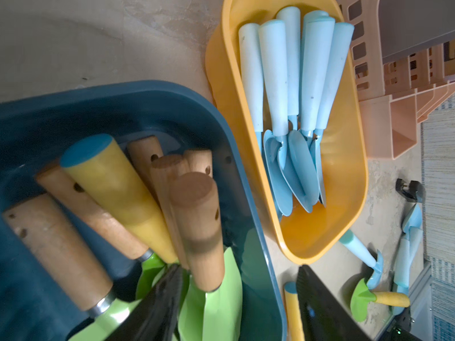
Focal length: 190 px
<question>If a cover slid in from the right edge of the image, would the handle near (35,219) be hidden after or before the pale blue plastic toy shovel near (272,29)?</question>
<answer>after</answer>
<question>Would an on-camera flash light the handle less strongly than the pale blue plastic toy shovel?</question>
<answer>no</answer>
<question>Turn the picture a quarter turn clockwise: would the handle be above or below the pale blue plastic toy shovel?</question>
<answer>above</answer>
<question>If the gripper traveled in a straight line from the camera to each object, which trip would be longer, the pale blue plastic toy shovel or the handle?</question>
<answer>the pale blue plastic toy shovel</answer>
